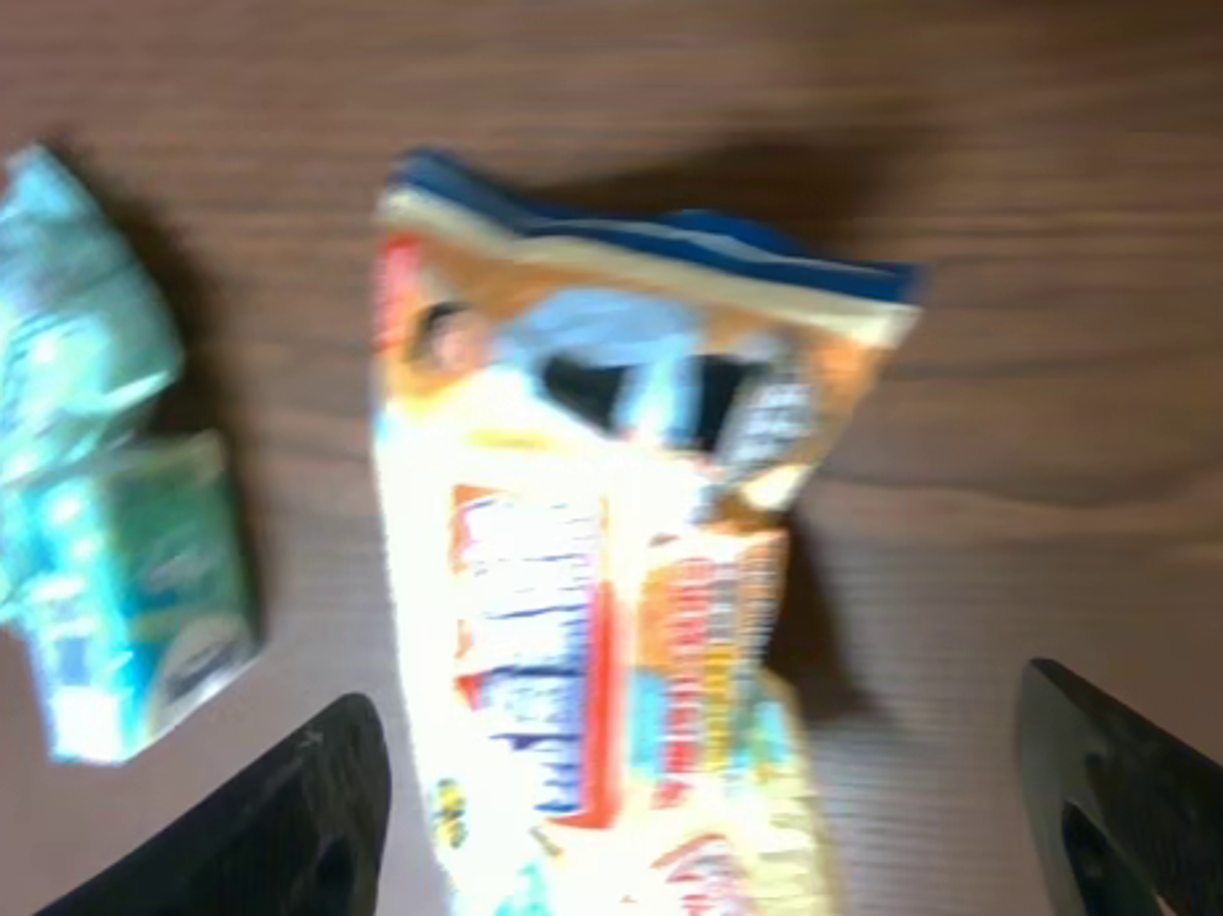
Query: If the snack packet @ 626,358 and the teal packet @ 138,628 were swept rightward together in the camera's view, which of the snack packet @ 626,358 or the teal packet @ 138,628 would be at the back, liable to be bumped from behind?
Result: the teal packet
Query: Would a person facing the camera need to reach to their right to get the teal packet @ 138,628?
Result: yes
